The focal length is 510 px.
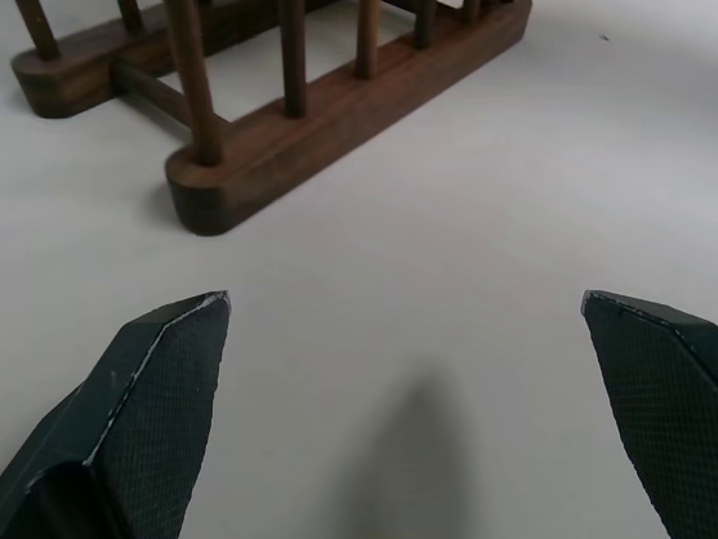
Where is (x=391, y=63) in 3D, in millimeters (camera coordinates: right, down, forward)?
(14, -88, 216)

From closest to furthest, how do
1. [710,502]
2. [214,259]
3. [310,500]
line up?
[710,502] → [310,500] → [214,259]

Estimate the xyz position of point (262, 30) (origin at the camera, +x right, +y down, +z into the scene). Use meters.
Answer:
(-0.050, -0.125, 0.263)

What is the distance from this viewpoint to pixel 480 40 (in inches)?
9.63

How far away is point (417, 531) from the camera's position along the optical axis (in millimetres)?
109

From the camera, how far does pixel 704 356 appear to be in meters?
0.07

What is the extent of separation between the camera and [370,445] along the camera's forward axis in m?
0.12

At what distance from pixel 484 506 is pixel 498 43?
225mm

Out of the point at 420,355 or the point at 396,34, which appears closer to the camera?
the point at 420,355

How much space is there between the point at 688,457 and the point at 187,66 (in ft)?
0.48

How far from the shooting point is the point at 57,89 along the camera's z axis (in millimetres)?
200

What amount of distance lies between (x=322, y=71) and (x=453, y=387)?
17.1cm

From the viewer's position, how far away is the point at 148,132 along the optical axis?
0.20m

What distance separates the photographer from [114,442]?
0.06m

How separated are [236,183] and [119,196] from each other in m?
0.05

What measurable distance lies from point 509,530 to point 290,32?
0.499 ft

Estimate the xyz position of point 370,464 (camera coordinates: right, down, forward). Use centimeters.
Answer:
(0.3, 4.5, 11.8)

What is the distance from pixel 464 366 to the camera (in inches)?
5.38

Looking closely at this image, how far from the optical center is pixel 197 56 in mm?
142

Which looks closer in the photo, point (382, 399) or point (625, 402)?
point (625, 402)

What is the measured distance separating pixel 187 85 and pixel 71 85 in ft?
0.29

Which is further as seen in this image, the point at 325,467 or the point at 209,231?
the point at 209,231

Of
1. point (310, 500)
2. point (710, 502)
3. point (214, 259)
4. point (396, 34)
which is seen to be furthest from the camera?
point (396, 34)
